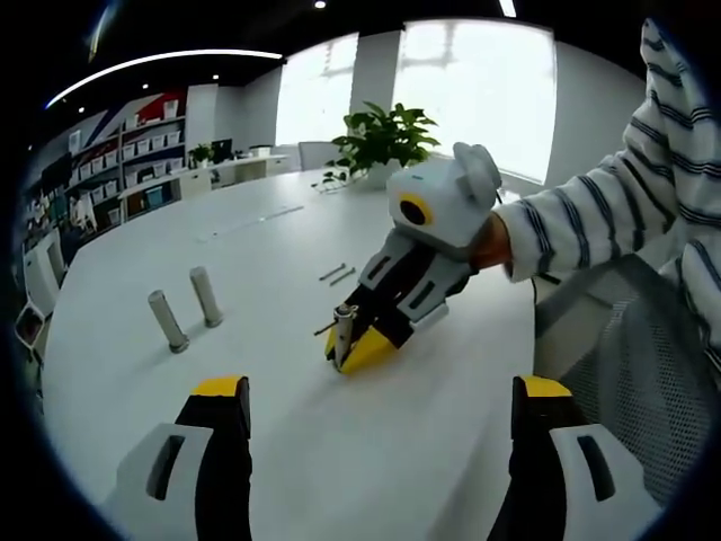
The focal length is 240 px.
Is the spot at pixel x=260, y=286 nearer than 500mm to the camera or not?
A: No B: Yes

B

From where the camera stands, is the spot at pixel x=551, y=256 or the spot at pixel x=473, y=156 closer?
A: the spot at pixel x=473, y=156 B: the spot at pixel x=551, y=256

A

Is the spot at pixel x=507, y=123 nearer than 4000mm to the camera or not?
A: No B: Yes

B

